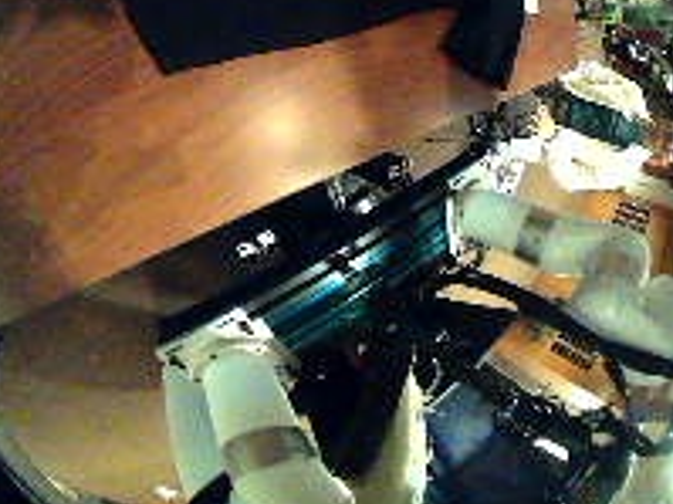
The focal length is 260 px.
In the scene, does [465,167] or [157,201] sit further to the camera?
[465,167]

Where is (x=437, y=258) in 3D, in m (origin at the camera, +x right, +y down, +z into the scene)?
(0.186, 0.019, 0.462)

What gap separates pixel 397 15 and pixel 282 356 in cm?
43.7

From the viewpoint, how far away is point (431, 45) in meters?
0.19

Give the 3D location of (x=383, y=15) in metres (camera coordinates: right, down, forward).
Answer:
(0.038, -0.194, 0.150)

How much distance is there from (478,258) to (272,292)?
0.41 metres

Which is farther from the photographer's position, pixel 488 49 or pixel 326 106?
pixel 488 49

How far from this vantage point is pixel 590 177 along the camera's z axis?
74.8 cm

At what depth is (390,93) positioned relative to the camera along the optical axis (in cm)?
20.2

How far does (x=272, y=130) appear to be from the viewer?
6.90 inches

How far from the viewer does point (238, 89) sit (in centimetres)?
14.8

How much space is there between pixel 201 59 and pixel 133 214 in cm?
12.0

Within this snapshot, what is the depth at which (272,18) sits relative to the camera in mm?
122

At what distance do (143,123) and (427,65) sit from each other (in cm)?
26.2

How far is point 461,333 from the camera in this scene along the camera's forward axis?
412 mm

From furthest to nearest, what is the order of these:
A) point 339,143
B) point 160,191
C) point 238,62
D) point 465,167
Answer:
point 465,167, point 339,143, point 160,191, point 238,62

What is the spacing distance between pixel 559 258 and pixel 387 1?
0.38 meters

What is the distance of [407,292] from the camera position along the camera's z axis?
1.516ft

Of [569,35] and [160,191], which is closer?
[160,191]

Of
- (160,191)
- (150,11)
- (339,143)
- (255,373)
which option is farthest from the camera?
(255,373)

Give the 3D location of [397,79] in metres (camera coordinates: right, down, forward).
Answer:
(0.057, -0.158, 0.197)

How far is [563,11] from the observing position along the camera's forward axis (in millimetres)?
263

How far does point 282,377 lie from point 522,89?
0.60m
